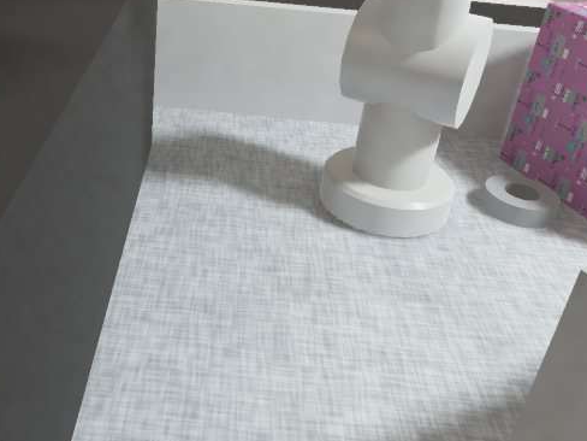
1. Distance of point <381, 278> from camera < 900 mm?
yes
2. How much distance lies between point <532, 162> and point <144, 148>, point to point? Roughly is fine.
390 mm
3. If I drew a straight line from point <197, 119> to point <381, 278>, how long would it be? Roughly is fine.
314 mm
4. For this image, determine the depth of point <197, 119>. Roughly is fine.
778 mm
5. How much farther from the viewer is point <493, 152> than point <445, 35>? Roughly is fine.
261 mm
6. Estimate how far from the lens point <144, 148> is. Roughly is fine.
644 mm
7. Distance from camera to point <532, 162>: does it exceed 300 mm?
yes
